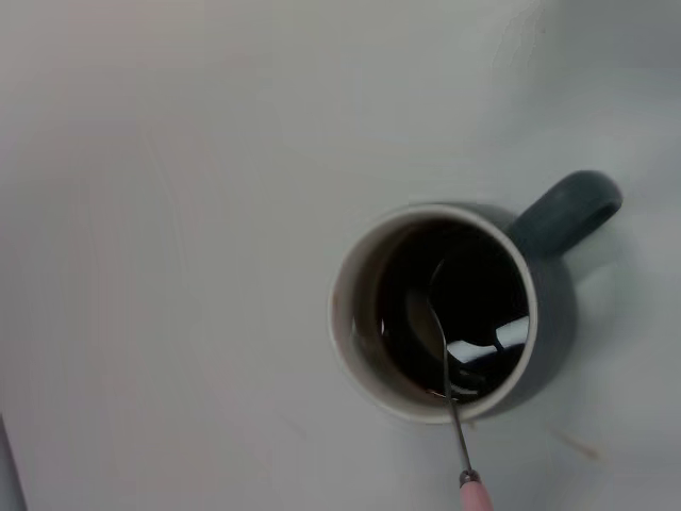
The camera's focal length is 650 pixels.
Operator: Which has the lower depth value, point column 453, row 380 or point column 199, row 44?
Robot: Point column 453, row 380
Operator: Please verify whether the lens is less than 0.6 m from the pink spoon @ column 447, row 373. Return a boolean.
Robot: True
Operator: Could you work out the distance between point column 446, row 484 and the pink spoon @ column 447, row 373? Roughly is fine.
Robot: About 0.06 m
Operator: If I'm looking through this camera, how far away is point column 388, row 425? Roughly is fine.
Robot: About 0.33 m
